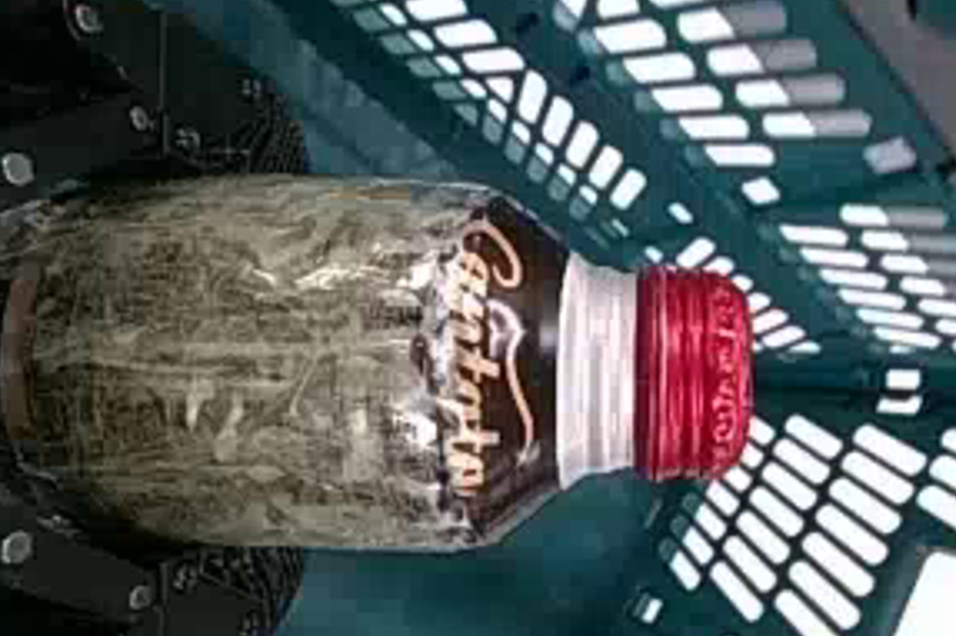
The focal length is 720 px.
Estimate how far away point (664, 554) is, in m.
0.39
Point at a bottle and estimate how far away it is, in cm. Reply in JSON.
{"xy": [314, 364], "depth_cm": 11.5}
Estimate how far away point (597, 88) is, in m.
0.25
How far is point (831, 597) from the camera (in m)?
0.29
